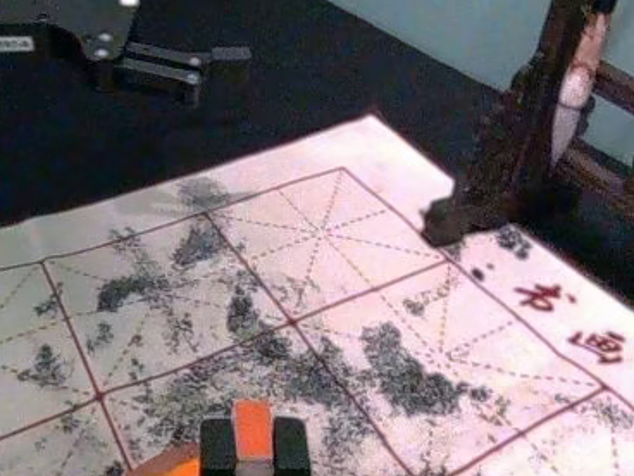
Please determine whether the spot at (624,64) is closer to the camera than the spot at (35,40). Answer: No
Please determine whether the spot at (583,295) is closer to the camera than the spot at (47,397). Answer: No
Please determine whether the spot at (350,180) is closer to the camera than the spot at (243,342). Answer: No
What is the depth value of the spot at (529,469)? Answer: 11.1 inches
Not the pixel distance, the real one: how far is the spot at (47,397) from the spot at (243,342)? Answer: 3.7 inches
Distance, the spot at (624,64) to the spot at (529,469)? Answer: 10.9 inches
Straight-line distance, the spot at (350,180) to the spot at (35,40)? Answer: 8.2 inches
